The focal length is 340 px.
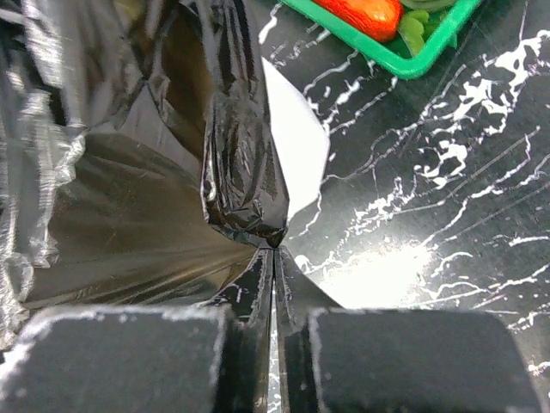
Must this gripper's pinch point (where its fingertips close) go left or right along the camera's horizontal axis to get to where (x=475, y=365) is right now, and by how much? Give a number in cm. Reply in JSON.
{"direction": "right", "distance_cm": 2.0}

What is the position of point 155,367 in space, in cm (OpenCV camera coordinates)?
(-1.1, 1.5, 3.1)

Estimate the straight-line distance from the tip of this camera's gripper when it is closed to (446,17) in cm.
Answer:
22.7

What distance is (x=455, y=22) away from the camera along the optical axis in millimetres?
244

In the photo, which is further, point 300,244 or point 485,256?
point 300,244

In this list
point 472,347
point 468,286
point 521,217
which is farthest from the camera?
point 468,286

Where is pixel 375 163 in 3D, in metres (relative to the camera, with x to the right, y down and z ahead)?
(0.097, -0.047, 0.338)

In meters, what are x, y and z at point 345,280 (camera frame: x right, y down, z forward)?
(0.071, 0.075, 0.359)

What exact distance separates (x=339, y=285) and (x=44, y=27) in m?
0.32

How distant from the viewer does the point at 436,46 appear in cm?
25.0

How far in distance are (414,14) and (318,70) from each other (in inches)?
4.37

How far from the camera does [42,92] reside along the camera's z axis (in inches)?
4.85

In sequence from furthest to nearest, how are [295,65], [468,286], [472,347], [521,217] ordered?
[295,65] → [468,286] → [521,217] → [472,347]

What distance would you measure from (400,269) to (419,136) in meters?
0.13

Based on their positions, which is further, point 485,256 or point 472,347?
point 485,256

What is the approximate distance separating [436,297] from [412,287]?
2.3 centimetres

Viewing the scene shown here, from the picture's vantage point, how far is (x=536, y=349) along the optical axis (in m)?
0.28

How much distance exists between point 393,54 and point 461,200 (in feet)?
0.47

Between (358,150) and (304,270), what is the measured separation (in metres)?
0.14

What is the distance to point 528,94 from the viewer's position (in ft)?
0.90

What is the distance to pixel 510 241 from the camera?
0.942 ft

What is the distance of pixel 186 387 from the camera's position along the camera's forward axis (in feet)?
0.10

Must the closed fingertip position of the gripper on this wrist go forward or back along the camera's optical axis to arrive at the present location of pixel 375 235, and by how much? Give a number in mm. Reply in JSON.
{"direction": "forward", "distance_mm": 192}

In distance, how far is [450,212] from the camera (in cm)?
30.8

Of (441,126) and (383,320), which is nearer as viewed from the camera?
(383,320)

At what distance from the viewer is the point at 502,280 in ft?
0.96

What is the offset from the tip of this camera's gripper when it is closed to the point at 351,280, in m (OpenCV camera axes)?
(0.079, 0.055, 0.206)
